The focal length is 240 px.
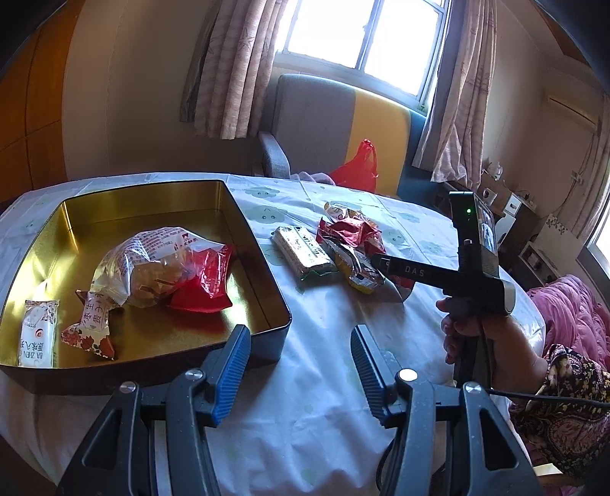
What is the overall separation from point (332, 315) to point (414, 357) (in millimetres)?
105

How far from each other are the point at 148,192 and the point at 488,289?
425mm

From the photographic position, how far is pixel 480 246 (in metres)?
0.160

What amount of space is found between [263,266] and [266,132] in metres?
1.043

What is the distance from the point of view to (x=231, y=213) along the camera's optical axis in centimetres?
29.2

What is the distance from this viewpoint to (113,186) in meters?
0.356

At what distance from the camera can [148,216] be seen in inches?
11.86

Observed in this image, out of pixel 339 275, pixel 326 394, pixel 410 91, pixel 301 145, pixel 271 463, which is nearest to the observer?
pixel 271 463

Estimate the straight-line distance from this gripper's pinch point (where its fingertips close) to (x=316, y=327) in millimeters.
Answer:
102

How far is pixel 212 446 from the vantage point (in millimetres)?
117

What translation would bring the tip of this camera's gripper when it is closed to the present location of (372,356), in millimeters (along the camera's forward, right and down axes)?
(-44, 30, 2)

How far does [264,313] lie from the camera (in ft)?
0.733

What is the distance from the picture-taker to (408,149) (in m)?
1.139

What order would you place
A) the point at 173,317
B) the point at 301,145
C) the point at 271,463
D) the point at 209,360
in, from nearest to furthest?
the point at 209,360, the point at 271,463, the point at 173,317, the point at 301,145

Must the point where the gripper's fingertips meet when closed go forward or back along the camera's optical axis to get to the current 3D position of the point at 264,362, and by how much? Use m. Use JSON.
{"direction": "forward", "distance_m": 0.048}

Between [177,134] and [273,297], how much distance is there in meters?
1.355

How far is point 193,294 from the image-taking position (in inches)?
7.77

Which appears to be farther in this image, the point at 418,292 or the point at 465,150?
the point at 465,150

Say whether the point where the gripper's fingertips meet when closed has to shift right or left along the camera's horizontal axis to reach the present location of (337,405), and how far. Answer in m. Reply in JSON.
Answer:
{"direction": "right", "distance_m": 0.031}

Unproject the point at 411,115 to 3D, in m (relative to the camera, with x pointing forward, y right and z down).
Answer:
(1.055, 0.655, -0.885)

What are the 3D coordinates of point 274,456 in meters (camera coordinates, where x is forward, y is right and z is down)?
(0.123, -0.018, 0.133)

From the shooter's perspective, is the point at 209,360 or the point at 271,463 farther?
the point at 271,463

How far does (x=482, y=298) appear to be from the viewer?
0.494 ft

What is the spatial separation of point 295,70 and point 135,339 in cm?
146.8

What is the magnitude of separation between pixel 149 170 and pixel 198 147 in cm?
36.0

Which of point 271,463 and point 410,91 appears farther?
point 410,91

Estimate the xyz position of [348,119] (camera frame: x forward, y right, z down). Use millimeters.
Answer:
(1001, 243, -736)
